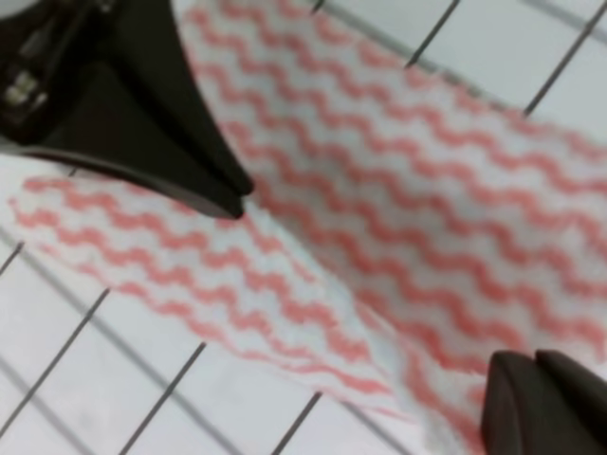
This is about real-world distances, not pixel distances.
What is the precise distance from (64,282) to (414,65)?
6.61 inches

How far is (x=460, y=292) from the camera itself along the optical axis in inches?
8.04

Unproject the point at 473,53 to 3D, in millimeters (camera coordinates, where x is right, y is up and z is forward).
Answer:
(68, 73, 220)

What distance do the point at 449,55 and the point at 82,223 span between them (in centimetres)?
15.7

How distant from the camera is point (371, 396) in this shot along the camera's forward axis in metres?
0.191

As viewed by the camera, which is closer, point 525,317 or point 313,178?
point 525,317

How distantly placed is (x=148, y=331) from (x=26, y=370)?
0.059m

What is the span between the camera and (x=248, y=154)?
0.769ft

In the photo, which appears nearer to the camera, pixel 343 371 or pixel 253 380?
pixel 343 371

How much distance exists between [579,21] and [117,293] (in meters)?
0.204

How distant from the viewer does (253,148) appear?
0.769 feet

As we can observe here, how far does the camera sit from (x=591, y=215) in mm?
199

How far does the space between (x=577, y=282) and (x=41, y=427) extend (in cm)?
21.2

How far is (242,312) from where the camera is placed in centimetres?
20.3

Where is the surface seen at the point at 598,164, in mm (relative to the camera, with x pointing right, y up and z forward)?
(106, 28, 202)

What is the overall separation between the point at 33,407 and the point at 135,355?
5.1 centimetres

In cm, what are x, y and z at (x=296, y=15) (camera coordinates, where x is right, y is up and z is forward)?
(0.1, 9.5, 24.1)

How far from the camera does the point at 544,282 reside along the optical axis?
19.9 cm

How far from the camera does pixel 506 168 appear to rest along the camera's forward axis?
0.209 metres

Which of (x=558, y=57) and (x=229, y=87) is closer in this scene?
(x=558, y=57)

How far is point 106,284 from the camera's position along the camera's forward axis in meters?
0.234
